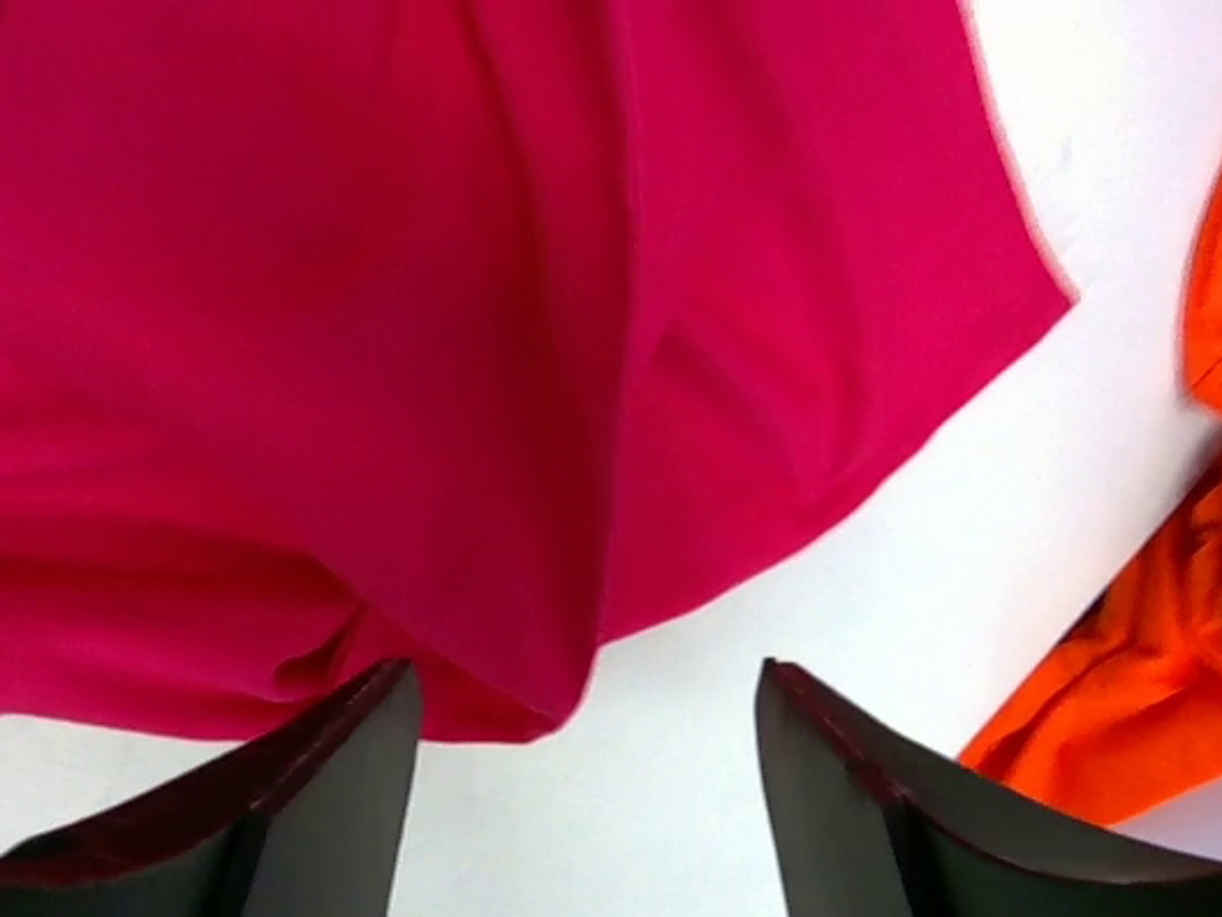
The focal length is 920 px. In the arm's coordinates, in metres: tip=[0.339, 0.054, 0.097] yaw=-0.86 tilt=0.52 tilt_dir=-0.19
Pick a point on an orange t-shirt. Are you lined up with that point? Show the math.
Orange t-shirt: at (1216, 626)
Where the gripper would land: (467, 513)
Error right in the picture ≈ 0.299 m
Error up in the picture ≈ -0.119 m
Picture right, in the arm's axes = (cos(yaw), sin(yaw)) = (cos(-0.86), sin(-0.86)) = (0.652, -0.758)
Picture up, in the arm's axes = (-sin(yaw), cos(yaw)) = (0.758, 0.652)
Move = error right × picture right + error up × picture up = 0.299 × (0.652, -0.758) + (-0.119) × (0.758, 0.652) = (0.105, -0.304) m
Target = tip + move = (0.339, 0.054) + (0.105, -0.304) = (0.444, -0.250) m
Distance to move = √(0.105² + (-0.304)²) = 0.322 m
Lined up (within 0.02 m)? 0.322 ≥ 0.02, so no
